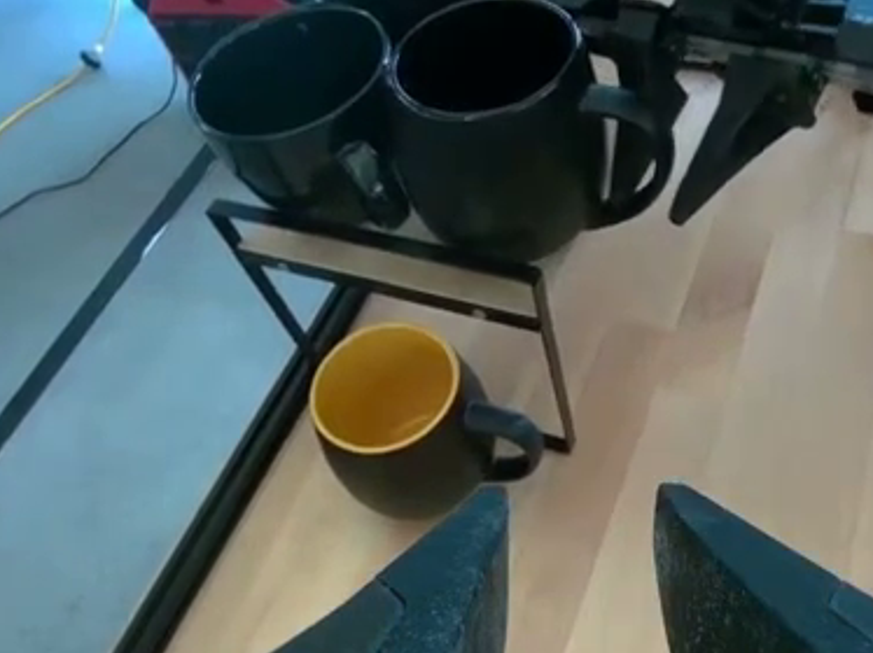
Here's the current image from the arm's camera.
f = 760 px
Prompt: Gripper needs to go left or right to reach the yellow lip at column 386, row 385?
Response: left

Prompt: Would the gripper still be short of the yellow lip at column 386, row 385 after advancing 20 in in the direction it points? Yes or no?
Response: no

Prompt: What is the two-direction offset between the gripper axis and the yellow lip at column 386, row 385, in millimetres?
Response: left: 87 mm; down: 107 mm

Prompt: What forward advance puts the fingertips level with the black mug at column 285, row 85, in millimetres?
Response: around 353 mm

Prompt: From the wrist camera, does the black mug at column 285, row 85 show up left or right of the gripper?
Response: left

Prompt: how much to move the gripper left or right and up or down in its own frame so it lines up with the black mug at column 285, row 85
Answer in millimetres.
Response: left: 135 mm; up: 67 mm

